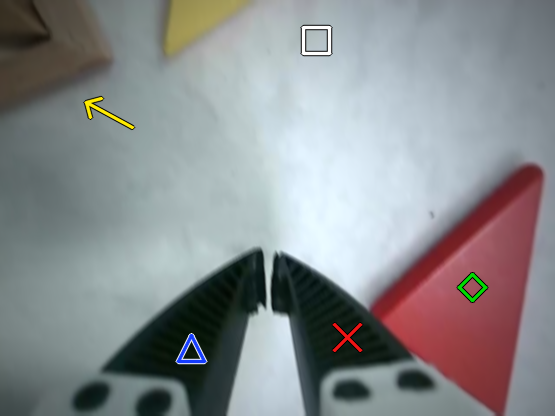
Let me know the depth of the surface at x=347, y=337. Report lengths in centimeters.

8.9

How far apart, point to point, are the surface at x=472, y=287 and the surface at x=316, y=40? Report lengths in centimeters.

9.1

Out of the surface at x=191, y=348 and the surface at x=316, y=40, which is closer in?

surface at x=191, y=348

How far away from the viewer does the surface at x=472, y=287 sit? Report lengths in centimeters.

12.7

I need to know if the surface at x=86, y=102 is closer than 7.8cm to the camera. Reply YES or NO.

NO

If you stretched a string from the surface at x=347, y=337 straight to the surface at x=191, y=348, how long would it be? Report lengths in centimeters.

3.5

